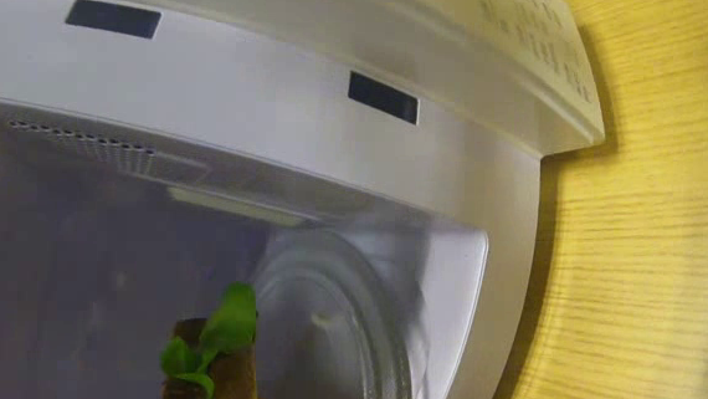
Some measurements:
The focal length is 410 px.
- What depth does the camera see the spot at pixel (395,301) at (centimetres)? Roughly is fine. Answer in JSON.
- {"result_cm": 16}
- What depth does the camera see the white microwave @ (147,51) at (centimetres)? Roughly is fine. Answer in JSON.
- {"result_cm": 8}
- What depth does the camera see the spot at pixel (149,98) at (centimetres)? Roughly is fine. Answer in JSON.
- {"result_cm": 8}
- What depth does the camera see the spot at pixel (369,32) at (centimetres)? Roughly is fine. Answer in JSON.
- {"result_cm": 10}
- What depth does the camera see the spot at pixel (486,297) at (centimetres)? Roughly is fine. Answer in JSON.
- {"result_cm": 14}
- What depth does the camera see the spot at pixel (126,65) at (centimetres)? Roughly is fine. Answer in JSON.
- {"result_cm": 8}
